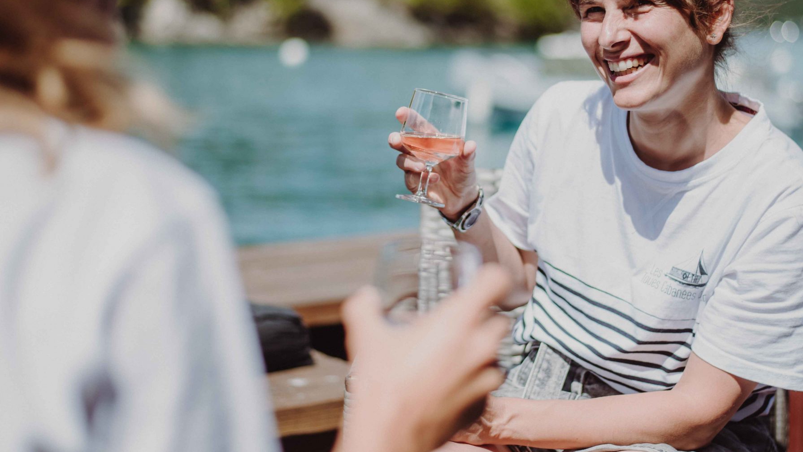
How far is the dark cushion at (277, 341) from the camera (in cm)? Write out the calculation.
Edges: (273, 305), (289, 369)
Real span ≈ 20.2 cm
Span in the image = √((289 − 273)² + (369 − 305)²) = 66 px
Focal length ≈ 850 px
Distance from the camera = focal length × real span ÷ span in the image = 850 × 20.2 ÷ 66 = 260.2 cm
